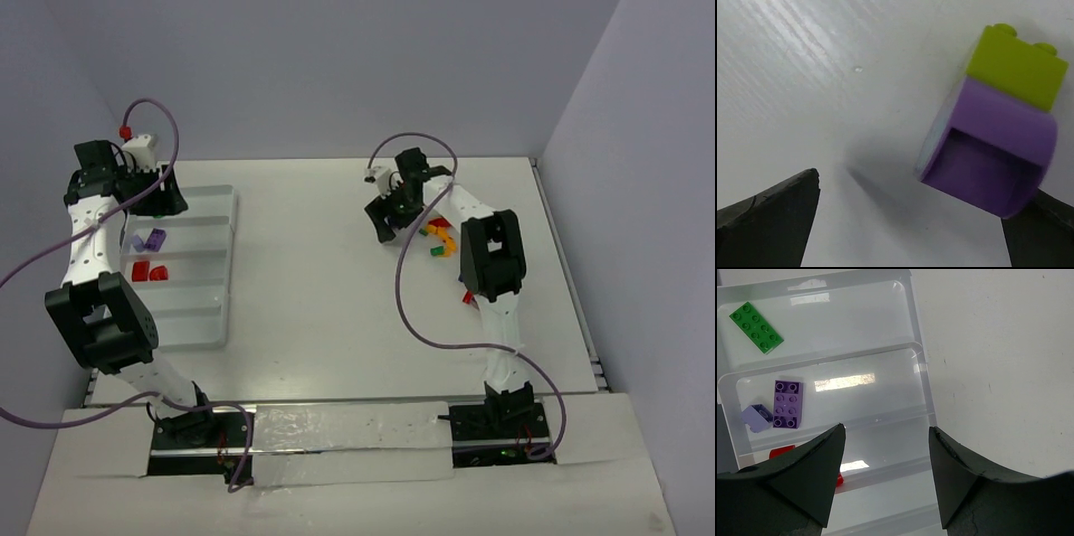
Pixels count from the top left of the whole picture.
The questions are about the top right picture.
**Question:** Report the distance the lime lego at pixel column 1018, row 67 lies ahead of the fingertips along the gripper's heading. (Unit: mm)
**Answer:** About 9 mm.

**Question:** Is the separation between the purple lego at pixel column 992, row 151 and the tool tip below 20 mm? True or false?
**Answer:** false

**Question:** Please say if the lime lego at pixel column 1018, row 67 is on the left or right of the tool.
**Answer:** Looks like right.

